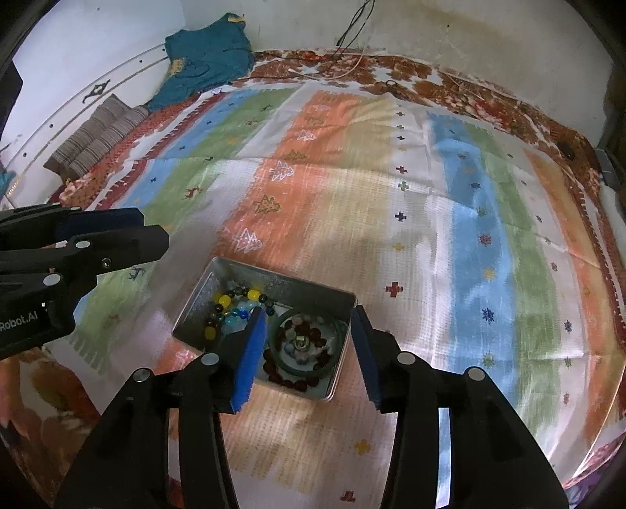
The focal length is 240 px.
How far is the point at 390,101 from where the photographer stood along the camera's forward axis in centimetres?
52.0

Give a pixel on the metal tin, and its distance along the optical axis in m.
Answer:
(235, 274), 0.241 m

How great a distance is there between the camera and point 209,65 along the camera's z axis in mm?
653

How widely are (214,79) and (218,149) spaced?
0.54 meters

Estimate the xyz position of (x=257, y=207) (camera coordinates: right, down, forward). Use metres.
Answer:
(-0.080, -0.072, 0.343)

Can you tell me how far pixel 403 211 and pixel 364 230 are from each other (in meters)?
0.07

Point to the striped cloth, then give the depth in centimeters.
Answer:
[430, 235], 30.1 centimeters

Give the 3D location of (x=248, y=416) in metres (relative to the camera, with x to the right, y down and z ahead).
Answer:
(-0.061, 0.151, 0.186)

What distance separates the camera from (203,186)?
1.202ft

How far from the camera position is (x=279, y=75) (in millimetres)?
673

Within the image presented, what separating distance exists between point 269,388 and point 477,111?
0.92 meters

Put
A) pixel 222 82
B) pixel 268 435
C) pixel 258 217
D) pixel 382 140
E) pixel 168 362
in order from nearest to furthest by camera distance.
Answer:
1. pixel 268 435
2. pixel 168 362
3. pixel 258 217
4. pixel 382 140
5. pixel 222 82

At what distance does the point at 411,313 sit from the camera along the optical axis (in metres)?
0.24

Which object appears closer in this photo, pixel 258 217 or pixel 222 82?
pixel 258 217

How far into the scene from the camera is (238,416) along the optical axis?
7.25 inches

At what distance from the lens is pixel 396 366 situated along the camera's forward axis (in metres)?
0.07

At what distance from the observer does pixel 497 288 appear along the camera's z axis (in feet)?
0.84

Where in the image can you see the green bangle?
(309, 372)

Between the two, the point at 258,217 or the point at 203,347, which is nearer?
the point at 203,347

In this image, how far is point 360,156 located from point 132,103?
0.99 m
